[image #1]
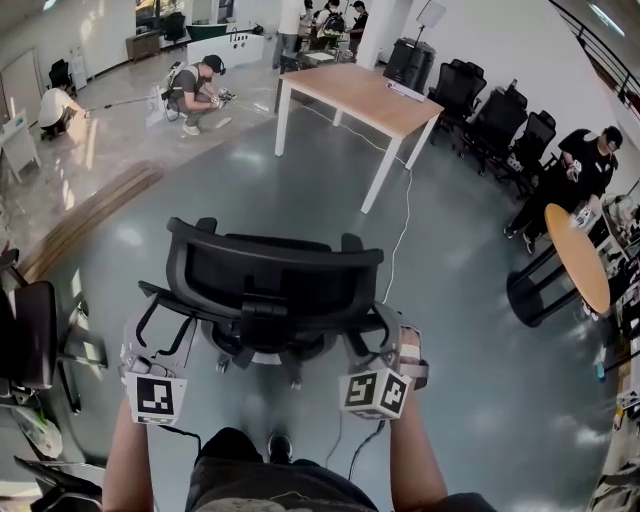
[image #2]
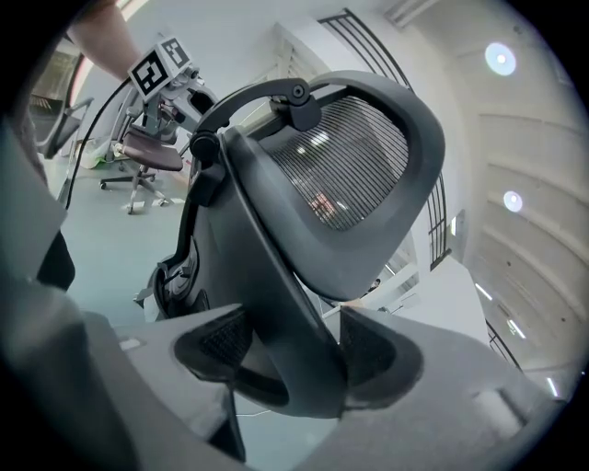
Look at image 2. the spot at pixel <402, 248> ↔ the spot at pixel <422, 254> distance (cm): 117
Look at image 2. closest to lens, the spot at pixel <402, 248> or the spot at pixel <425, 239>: spot at pixel <425, 239>
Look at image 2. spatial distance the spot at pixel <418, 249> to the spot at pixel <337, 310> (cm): 219
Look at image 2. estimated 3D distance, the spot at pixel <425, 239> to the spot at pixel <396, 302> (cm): 205
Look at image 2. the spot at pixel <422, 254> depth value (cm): 254
